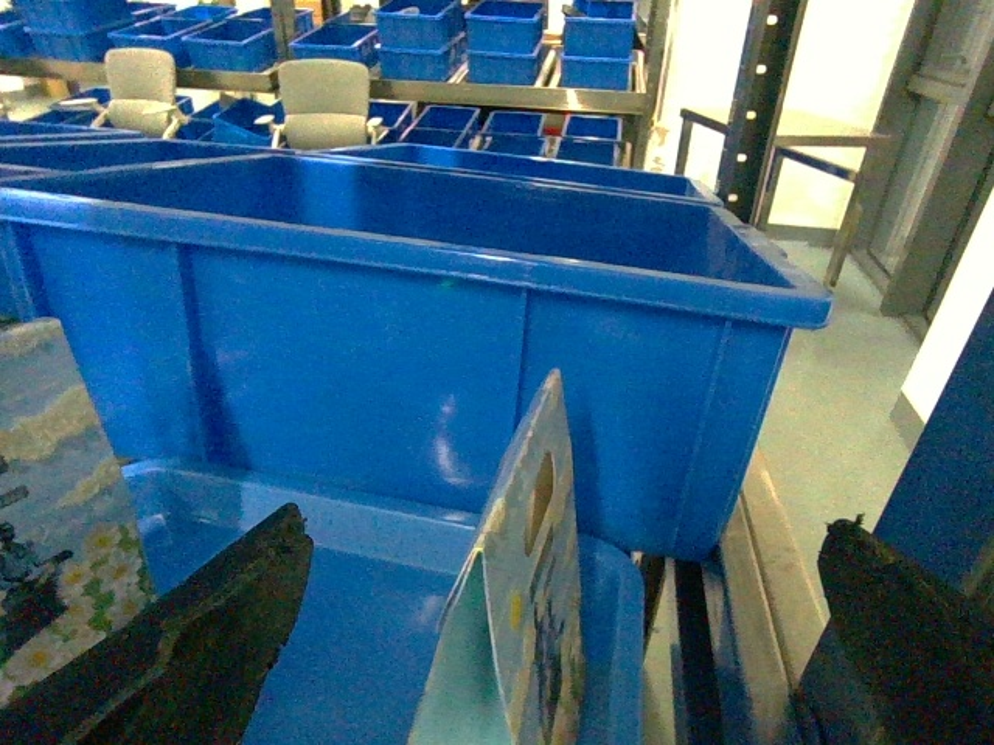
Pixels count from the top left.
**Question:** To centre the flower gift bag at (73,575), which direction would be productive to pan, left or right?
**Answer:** left

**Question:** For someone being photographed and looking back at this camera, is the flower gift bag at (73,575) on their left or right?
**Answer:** right

